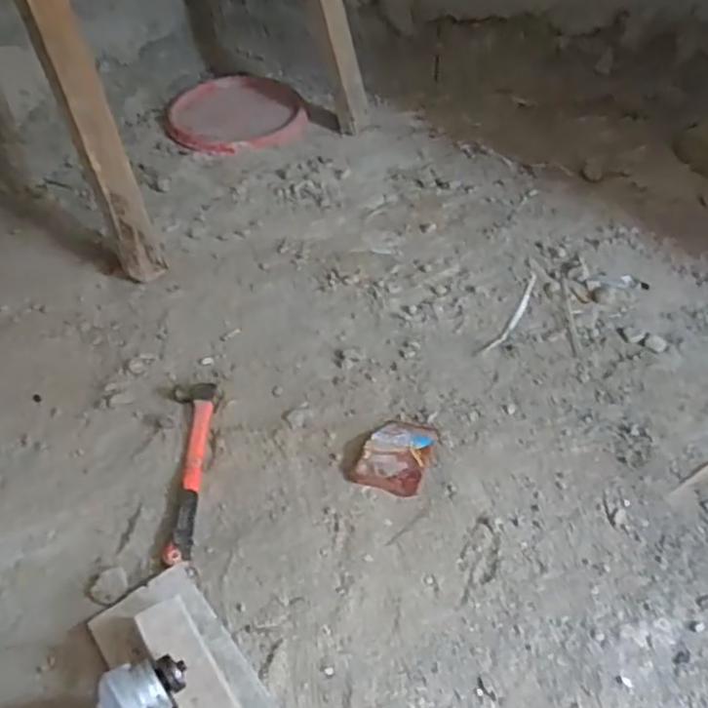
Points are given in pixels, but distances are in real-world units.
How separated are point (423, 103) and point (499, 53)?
7.57 inches

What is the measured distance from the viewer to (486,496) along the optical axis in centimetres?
73.0

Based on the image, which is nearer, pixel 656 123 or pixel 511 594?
pixel 511 594

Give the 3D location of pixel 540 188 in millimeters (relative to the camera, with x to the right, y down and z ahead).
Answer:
(334, -295, 1191)

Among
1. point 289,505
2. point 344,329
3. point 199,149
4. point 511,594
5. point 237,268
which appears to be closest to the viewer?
point 511,594

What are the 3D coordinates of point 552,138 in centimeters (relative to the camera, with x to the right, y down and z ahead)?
(39.0, -42.2, 130.9)

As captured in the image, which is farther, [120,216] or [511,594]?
[120,216]

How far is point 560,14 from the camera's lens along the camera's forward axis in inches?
50.51

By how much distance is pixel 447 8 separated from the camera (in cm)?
132.8

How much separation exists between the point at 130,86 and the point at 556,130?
2.917ft

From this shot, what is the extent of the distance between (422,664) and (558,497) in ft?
0.782

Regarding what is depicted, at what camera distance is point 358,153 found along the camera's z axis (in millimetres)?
1320

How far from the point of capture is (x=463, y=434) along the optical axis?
2.607 ft

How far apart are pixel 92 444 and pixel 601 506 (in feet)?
1.950

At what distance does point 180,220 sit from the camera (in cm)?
116.8

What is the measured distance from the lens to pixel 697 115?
128.4 centimetres

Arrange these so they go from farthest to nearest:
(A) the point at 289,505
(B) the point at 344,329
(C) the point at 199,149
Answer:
(C) the point at 199,149 → (B) the point at 344,329 → (A) the point at 289,505

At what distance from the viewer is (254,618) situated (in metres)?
0.629

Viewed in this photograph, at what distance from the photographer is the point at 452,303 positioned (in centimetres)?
97.6

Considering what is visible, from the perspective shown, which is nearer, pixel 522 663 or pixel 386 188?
pixel 522 663

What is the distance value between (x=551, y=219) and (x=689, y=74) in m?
0.454

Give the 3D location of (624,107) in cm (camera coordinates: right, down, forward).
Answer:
(54.6, -49.7, 134.5)

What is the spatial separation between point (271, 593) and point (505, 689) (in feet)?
0.757
